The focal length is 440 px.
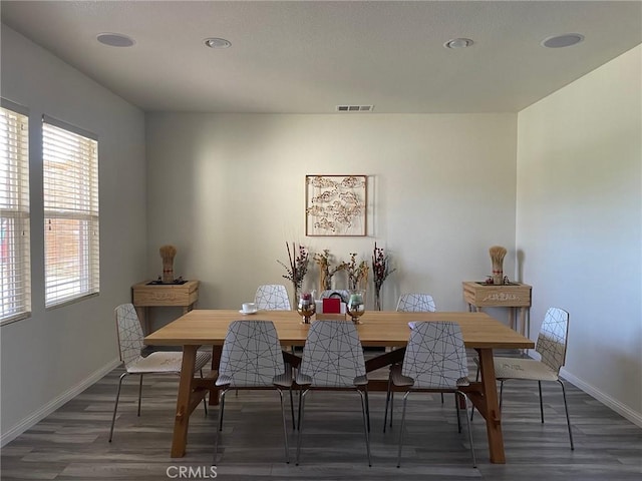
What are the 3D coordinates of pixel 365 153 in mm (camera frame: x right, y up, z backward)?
(516, 1003, -5121)

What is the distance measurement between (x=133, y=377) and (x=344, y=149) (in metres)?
3.23

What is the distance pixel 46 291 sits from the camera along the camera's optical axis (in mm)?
3275

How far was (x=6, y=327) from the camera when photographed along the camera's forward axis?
2797 millimetres

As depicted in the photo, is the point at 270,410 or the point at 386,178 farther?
the point at 386,178

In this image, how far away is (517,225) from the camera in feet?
16.8

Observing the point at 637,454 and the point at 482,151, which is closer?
the point at 637,454

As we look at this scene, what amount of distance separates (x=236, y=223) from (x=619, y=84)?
3832mm

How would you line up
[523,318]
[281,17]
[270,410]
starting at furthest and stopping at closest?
1. [523,318]
2. [270,410]
3. [281,17]

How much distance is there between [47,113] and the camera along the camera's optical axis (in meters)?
3.28

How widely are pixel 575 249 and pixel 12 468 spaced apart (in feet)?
14.5

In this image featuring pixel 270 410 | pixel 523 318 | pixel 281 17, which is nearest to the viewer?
pixel 281 17

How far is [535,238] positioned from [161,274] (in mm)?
4173

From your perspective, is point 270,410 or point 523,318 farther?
point 523,318

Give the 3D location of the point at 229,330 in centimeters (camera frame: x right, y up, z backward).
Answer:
(-53, -52, -255)

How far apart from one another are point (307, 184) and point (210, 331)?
2.70m

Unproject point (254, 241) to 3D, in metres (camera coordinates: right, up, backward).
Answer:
(-0.78, -0.01, -5.15)

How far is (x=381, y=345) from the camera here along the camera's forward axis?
2537 millimetres

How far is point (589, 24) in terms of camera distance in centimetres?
279

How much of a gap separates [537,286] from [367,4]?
3.42 m

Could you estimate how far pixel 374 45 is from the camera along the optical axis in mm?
3090

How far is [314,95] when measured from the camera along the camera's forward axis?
14.2 ft

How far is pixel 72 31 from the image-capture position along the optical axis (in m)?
2.91
